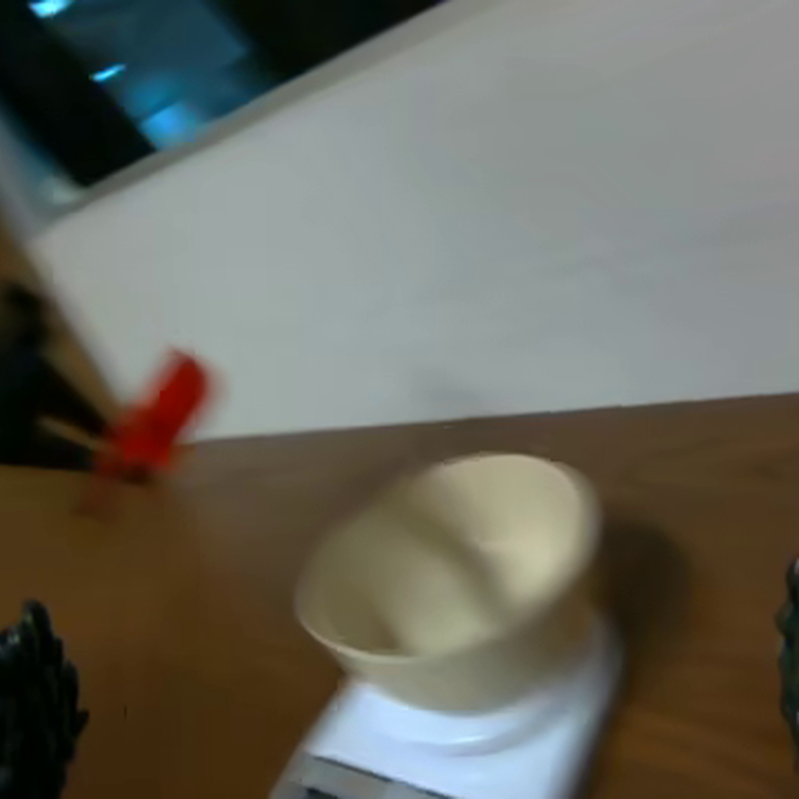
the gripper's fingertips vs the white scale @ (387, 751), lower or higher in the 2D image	higher
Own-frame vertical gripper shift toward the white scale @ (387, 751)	down
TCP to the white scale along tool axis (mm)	204
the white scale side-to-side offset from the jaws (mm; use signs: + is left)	+9
